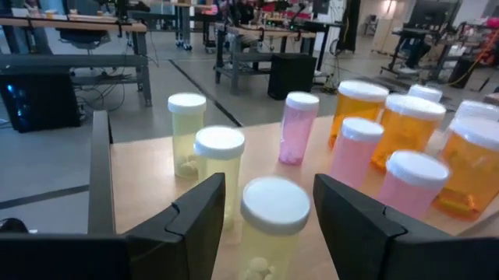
Now find how far the white cap @ column 276, row 201 is from the bottle @ column 302, row 102.
A. 6.4 cm B. 12.8 cm
B. 12.8 cm

What's the grasp width for the white cap @ column 276, row 201?
A. 4.2 cm B. 2.7 cm
B. 2.7 cm

Between the bottle @ column 302, row 102 and the white cap @ column 276, row 201, which is further from where the shot was taken?
A. the bottle B. the white cap
A. the bottle

